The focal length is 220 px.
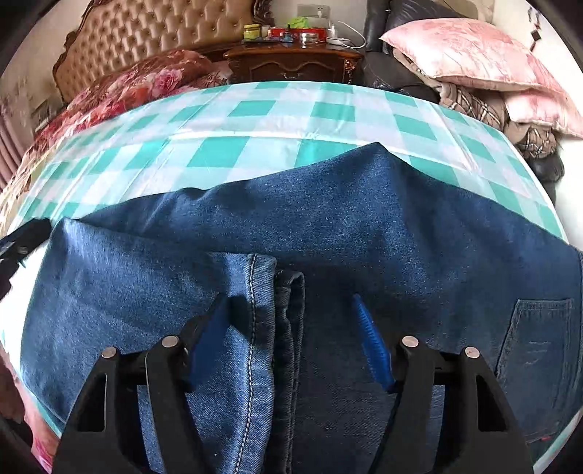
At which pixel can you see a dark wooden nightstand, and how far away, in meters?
(295, 62), 0.706 meters

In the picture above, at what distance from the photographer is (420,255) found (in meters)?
0.121

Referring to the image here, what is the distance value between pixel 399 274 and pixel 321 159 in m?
0.130

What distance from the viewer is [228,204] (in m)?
0.148

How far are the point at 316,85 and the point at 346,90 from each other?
0.053 m

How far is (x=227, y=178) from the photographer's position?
0.190 metres

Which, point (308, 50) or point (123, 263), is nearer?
point (123, 263)

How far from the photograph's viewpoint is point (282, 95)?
0.965 feet

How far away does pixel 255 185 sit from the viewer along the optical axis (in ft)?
0.523

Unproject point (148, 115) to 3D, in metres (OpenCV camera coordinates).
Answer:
(-0.280, -0.245, 0.317)

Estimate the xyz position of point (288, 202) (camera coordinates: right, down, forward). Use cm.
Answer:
(-0.3, -2.7, 14.7)

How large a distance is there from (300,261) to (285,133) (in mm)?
166

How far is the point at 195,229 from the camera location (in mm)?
142

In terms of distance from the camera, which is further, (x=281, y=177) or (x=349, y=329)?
(x=281, y=177)

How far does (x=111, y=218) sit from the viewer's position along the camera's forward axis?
15.8cm

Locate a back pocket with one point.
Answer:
[536,335]

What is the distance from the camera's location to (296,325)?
0.360ft

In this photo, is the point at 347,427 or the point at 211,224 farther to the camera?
the point at 211,224

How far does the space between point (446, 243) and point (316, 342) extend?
0.369ft

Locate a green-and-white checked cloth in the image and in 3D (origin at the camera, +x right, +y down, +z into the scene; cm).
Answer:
(255, 120), at (-4.7, -15.1, 24.8)

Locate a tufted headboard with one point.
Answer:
(157, 37)
